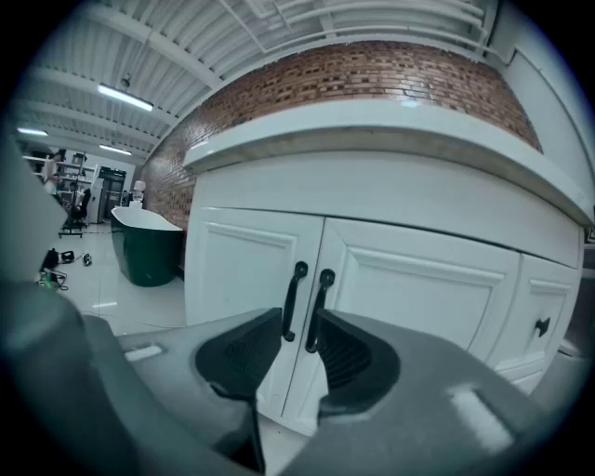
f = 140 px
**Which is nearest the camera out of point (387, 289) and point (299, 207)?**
point (387, 289)

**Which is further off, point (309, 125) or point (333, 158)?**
point (333, 158)

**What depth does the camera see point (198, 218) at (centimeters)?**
around 28.8 centimetres

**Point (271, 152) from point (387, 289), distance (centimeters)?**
around 24.9 centimetres

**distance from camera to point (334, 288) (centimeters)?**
around 16.4 centimetres

